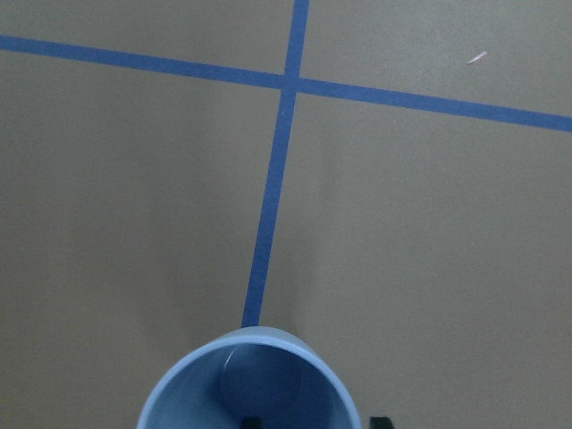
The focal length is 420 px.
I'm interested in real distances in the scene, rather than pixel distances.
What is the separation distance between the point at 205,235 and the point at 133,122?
0.086 m

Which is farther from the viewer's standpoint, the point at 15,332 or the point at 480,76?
the point at 480,76

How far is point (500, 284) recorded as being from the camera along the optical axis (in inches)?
10.05

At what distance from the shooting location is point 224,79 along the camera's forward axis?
0.885 ft

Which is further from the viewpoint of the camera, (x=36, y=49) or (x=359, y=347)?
(x=36, y=49)

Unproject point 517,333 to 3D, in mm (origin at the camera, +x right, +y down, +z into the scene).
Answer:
(140, 71, 251)

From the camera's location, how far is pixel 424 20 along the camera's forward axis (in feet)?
0.909

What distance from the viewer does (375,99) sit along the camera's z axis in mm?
270

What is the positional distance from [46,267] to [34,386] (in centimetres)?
7.0

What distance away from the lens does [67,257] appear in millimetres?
254

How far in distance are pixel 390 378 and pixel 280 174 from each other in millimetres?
140

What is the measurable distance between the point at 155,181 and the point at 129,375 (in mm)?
117

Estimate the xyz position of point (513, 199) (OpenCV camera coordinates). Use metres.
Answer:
(0.143, -0.011, 0.262)

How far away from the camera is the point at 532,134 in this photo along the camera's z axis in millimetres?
268

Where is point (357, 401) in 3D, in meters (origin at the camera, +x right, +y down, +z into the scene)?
(0.042, 0.109, 0.245)

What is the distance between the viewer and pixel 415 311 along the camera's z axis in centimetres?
25.2

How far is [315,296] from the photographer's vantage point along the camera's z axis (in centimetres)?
25.3

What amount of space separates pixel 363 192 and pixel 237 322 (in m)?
0.111

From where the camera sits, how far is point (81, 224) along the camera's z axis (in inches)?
10.10

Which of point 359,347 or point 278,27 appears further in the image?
point 278,27

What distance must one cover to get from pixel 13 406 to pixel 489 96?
1.146 feet
